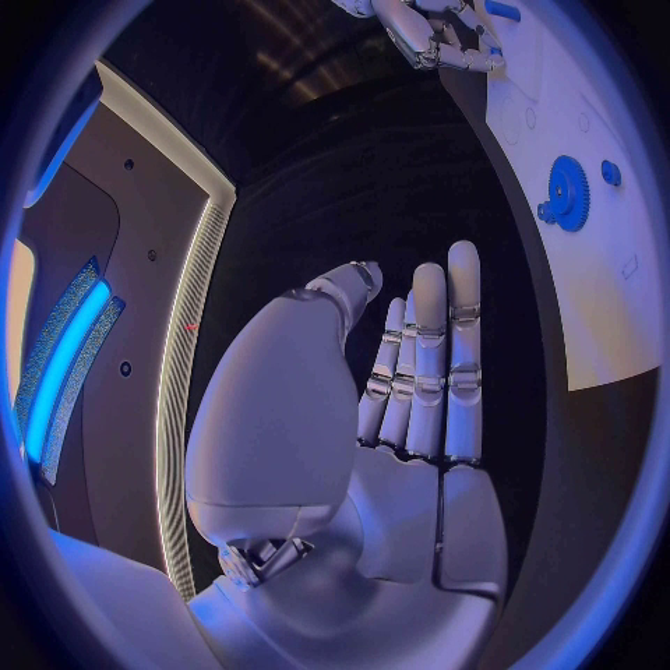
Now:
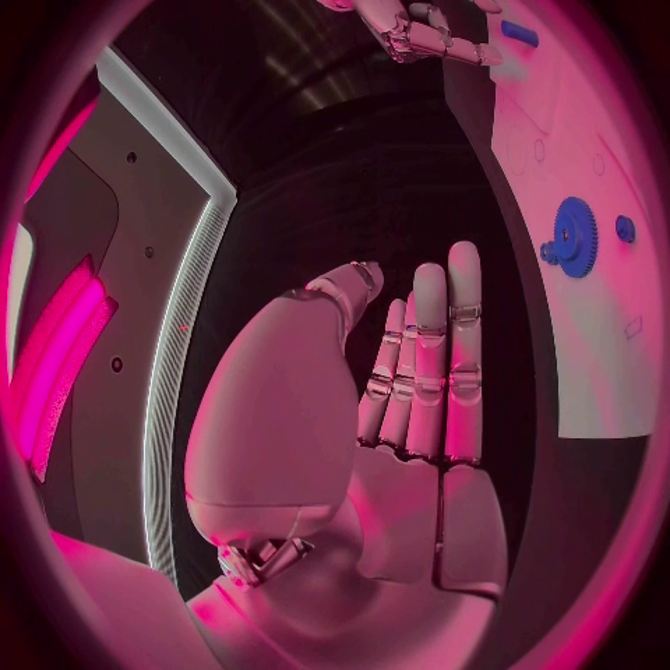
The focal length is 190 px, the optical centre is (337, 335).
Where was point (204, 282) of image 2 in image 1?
[208, 281]
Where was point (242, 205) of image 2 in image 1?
[242, 202]
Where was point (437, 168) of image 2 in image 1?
[435, 149]
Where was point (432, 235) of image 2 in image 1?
[432, 215]
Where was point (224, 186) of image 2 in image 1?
[222, 184]
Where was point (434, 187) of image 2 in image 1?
[433, 168]
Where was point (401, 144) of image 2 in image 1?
[397, 128]
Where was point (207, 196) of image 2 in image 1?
[206, 195]
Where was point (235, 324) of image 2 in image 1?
[241, 318]
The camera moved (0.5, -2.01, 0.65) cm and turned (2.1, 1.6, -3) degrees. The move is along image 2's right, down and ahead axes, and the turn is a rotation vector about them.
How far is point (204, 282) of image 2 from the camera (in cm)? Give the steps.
In image 1: (208, 281)
Lens distortion: too large to triangulate
Estimated depth ≈ 129.4 cm
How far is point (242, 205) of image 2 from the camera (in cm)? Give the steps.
In image 1: (242, 202)
Lens distortion: too large to triangulate
Estimated depth ≈ 134.1 cm
